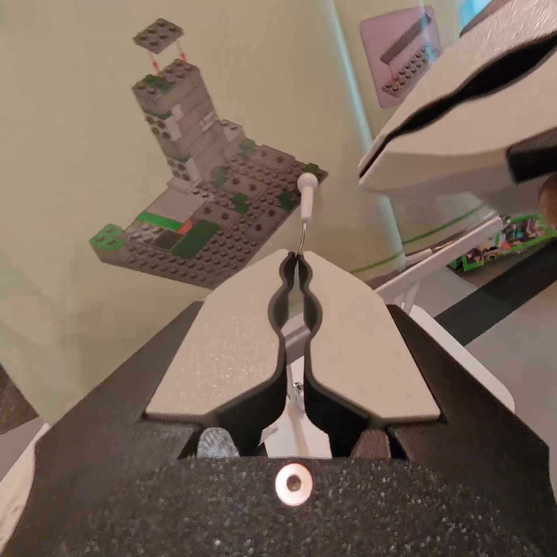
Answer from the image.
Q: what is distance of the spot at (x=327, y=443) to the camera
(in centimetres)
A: Approximately 27.3 cm.
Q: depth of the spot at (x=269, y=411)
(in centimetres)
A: It's 7.2 cm away.
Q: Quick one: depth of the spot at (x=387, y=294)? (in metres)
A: Approximately 0.172 m.
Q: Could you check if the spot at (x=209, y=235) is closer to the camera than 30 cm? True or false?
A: True.
